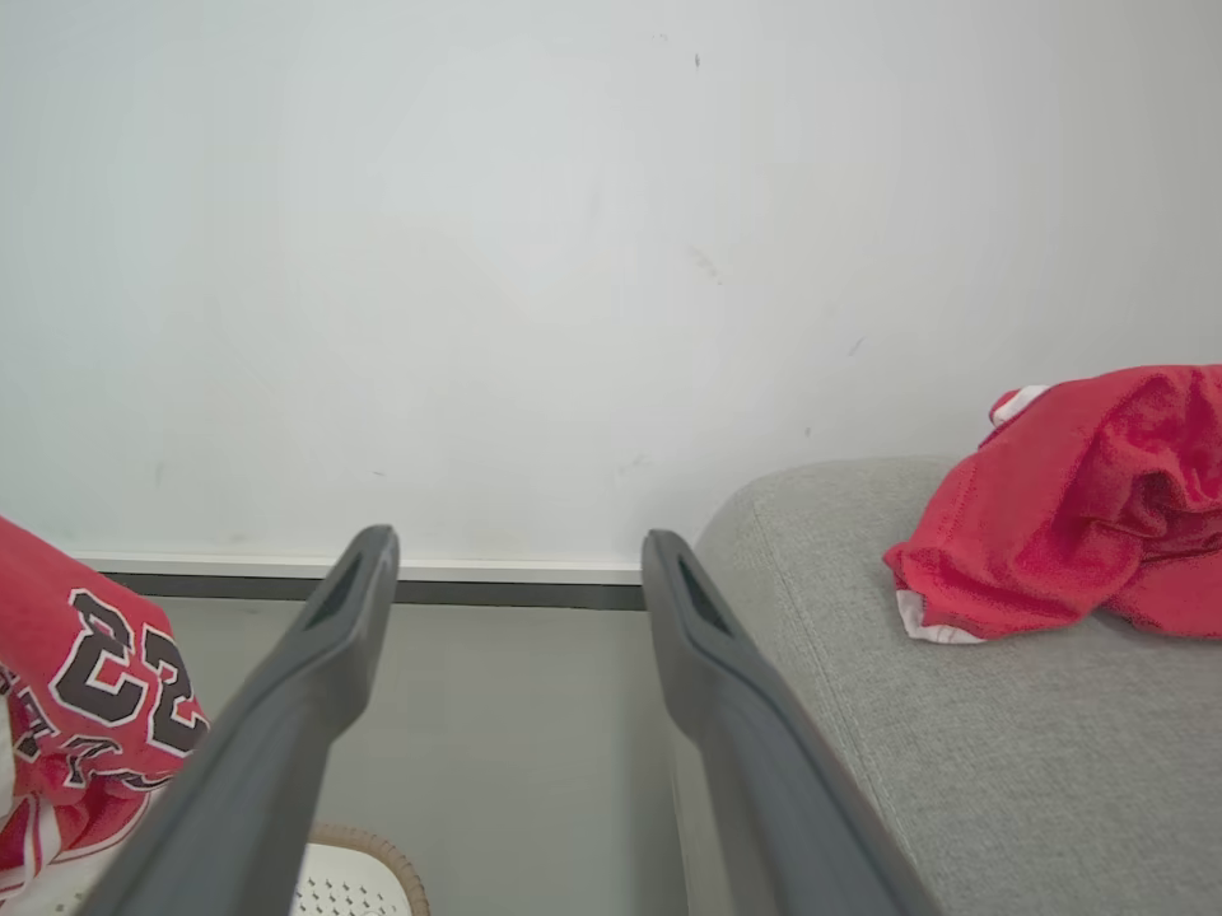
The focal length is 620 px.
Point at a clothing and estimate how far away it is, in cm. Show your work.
Pixel: (1143, 504)
Opposite edges: (1113, 373), (1115, 612)
Size in pixels = √((1115 - 1113)² + (612 - 373)²) = 239 px
Actual size ≈ 10.1 cm
Distance from the camera = focal length × actual size / size in pixels = 620 × 10.1 / 239 = 26.2 cm
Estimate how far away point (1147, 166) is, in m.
0.505
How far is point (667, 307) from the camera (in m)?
0.609
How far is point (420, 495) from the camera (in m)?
0.746
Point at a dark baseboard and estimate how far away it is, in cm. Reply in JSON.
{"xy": [481, 589], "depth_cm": 80.9}
